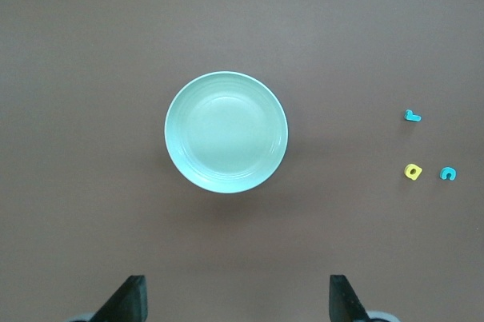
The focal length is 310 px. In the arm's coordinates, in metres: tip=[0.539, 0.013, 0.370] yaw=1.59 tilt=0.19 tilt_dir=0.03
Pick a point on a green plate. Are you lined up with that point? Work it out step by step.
Green plate: at (226, 132)
Spot straight below the gripper: (251, 141)
Error right in the picture ≈ -0.041 m
Error up in the picture ≈ 0.016 m
Picture right, in the arm's axes = (cos(yaw), sin(yaw)) = (cos(1.59), sin(1.59)) = (-0.019, 1.000)
Picture up, in the arm's axes = (-sin(yaw), cos(yaw)) = (-1.000, -0.019)
Move = error right × picture right + error up × picture up = -0.041 × (-0.019, 1.000) + 0.016 × (-1.000, -0.019) = (-0.015, -0.041) m
New position = tip + move = (0.539, 0.013) + (-0.015, -0.041) = (0.524, -0.028) m
Length of the move = √((-0.015)² + (-0.041)²) = 0.044 m
Lined up (within 0.02 m)? 0.044 ≥ 0.02, so no
